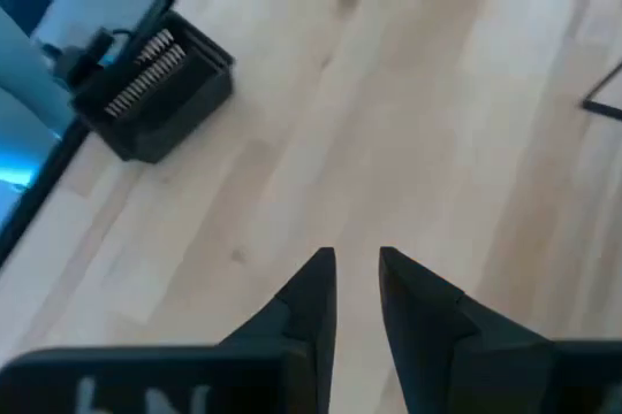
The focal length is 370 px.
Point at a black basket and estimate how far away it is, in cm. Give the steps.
Pixel: (144, 102)
Endpoints: (125, 53), (194, 129)
Size in pixels = √((194 - 125)² + (129 - 53)²) = 103 px
Real size ≈ 12.0 cm
Distance from the camera = focal length · real size / size in pixels = 370 · 12.0 / 103 = 43.1 cm
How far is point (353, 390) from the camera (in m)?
0.334
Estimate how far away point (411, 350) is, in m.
0.085
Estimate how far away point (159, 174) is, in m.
0.425
